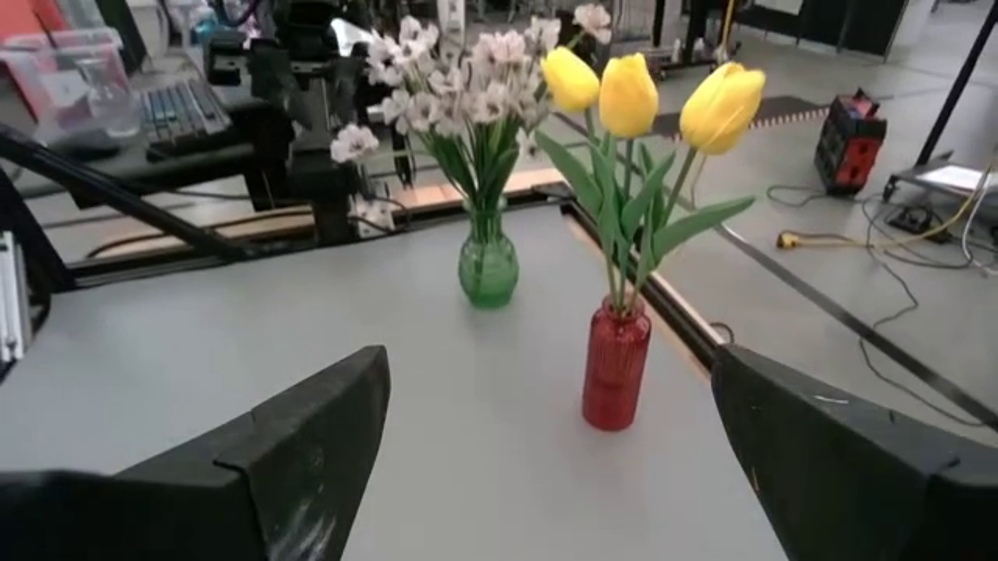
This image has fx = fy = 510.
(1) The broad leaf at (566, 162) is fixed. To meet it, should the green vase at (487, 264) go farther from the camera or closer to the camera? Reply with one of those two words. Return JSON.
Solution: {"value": "closer"}
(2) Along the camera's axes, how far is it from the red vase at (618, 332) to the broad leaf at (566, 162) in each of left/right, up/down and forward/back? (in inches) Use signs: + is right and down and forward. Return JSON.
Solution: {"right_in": -1.9, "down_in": -5.1, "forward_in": -1.9}
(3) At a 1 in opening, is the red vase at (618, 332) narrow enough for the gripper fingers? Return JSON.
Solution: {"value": false}
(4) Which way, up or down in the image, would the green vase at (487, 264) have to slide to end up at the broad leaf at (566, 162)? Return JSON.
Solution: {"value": "up"}
